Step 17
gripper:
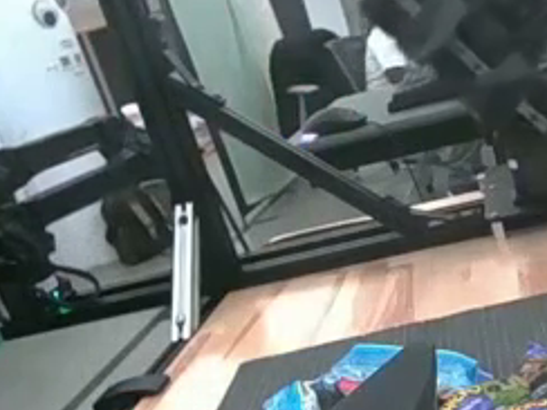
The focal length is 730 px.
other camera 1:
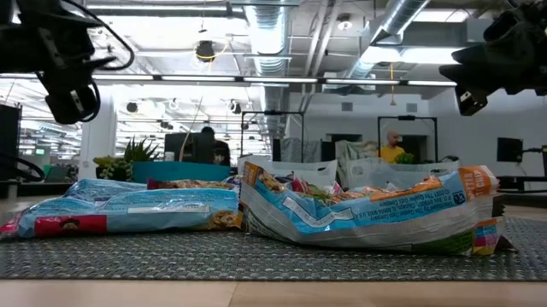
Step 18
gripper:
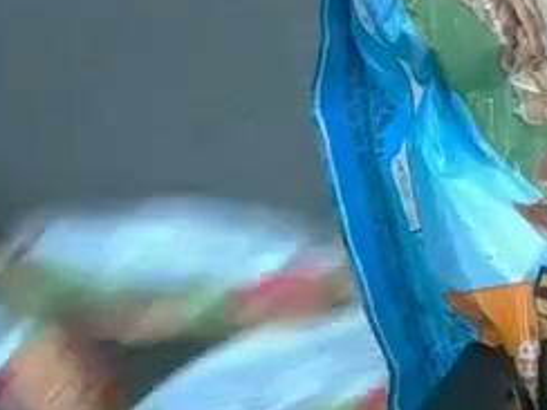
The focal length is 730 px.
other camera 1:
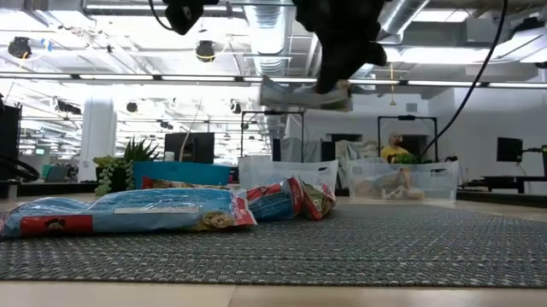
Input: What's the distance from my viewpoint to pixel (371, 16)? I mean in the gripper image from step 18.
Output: 105 millimeters
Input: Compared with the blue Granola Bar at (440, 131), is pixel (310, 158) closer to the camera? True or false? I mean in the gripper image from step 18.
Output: false
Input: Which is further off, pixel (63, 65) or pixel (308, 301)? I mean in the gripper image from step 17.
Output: pixel (63, 65)
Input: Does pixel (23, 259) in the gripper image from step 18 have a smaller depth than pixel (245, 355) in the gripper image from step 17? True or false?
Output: true
